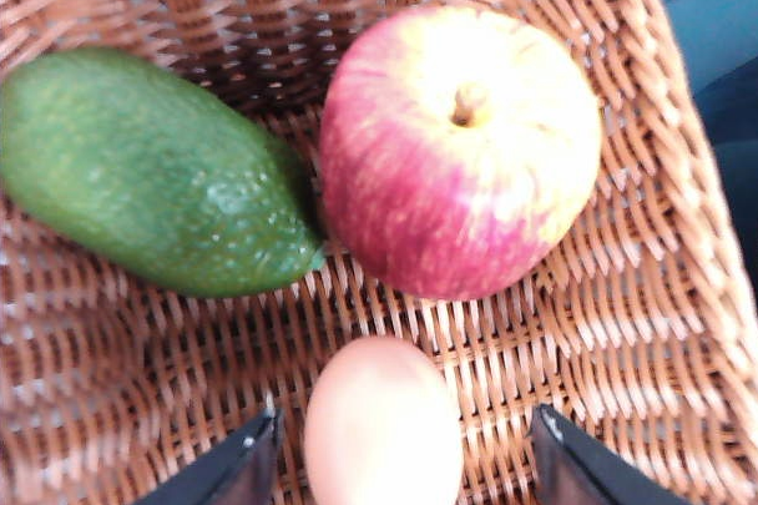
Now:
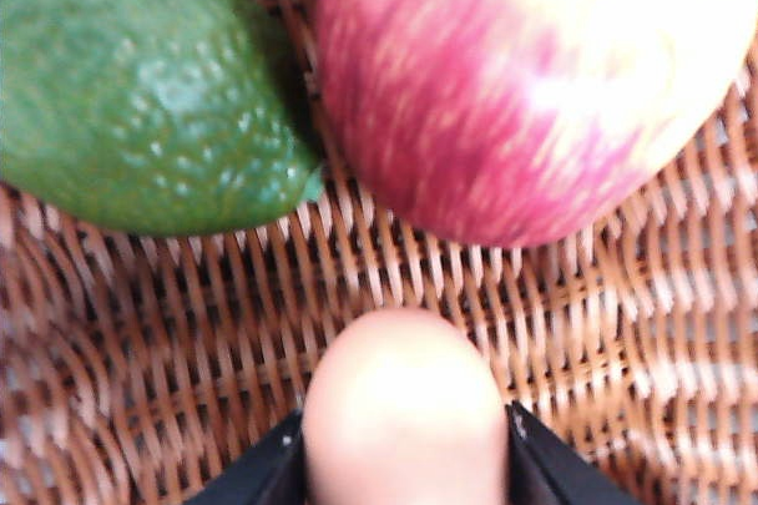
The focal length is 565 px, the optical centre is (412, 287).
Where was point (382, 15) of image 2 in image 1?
[358, 158]
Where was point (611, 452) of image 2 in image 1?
hidden
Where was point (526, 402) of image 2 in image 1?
[487, 425]
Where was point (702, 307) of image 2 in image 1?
[614, 344]
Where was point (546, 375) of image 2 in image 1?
[503, 404]
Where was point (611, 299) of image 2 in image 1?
[550, 342]
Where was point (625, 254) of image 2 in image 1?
[557, 306]
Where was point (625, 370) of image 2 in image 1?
[565, 399]
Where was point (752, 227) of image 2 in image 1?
[638, 282]
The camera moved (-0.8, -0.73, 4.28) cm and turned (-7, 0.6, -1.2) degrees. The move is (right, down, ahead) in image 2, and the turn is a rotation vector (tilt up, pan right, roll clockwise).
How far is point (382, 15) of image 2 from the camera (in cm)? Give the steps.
In image 1: (358, 158)
Lens distortion: small
Without the rotation = (358, 158) rotated by (7, -0.6, 1.2) degrees = (353, 81)
Parallax in y = 81 − 15 = 66 px
Pixels from centre = 81 − 287 = -206 px
Depth = (focal length × move down − pixels from centre × move ahead) ÷ parallax = (565 × (-0.73) − (-206) × 4.28) ÷ 66 = (-412.45 − (-881.68)) ÷ 66 = 469.23 ÷ 66 = 7.1 cm
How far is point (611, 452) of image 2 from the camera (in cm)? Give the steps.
In image 1: hidden, so can't triangulate
Estimated depth ≈ 15.5 cm
